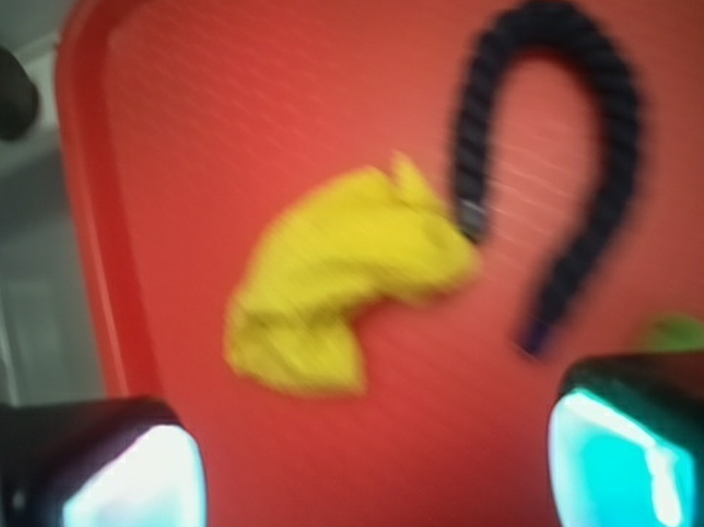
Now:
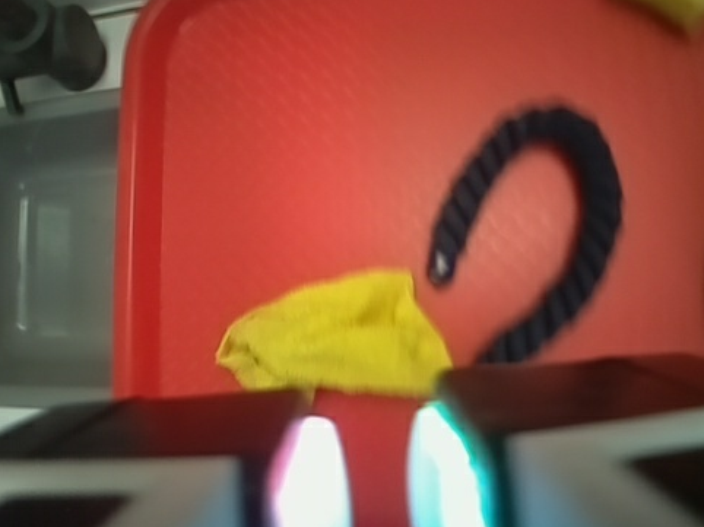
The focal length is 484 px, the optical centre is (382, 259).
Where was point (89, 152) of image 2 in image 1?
[50, 216]
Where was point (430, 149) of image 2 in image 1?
[412, 92]
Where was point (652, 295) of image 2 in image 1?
out of view
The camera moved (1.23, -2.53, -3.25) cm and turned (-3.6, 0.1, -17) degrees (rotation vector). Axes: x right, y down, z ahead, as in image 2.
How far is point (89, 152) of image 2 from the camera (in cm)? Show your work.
In image 1: (50, 216)
Lens distortion: too large to triangulate
Depth ≈ 27.1 cm
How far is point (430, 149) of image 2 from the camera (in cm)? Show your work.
In image 1: (412, 92)
Lens distortion: small
Corrected for the turn = (412, 92) rotated by (3.6, -0.1, 17) degrees = (465, 74)
Disparity in y = 74 - 149 = -75 px
Pixels from centre = 74 - 259 = -185 px
Depth = (focal length · move down - pixels from centre · move ahead) / disparity = (484 · (-2.53) - (-185) · (-3.25)) / (-75) = (-1224.52 - 601.25) / (-75) = -1825.77 / (-75) = 24.3 cm
